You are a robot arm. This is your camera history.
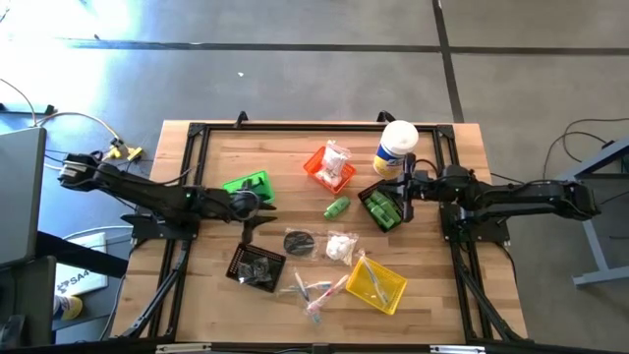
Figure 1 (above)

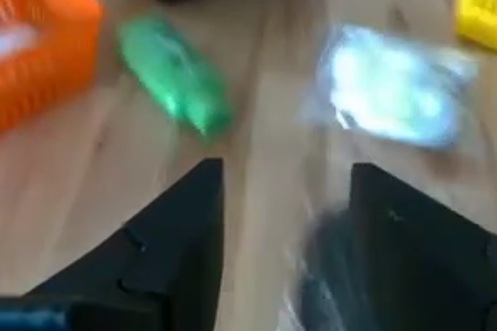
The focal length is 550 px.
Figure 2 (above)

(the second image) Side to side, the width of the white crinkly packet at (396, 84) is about 87 mm.
